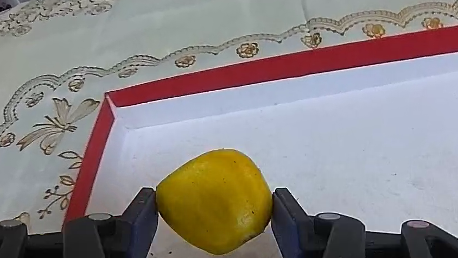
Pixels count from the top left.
- Please work out how wide the round yellow fruit at (216,200) is. I need it in cm. Roughly is fine. Spell it out.
- four centimetres
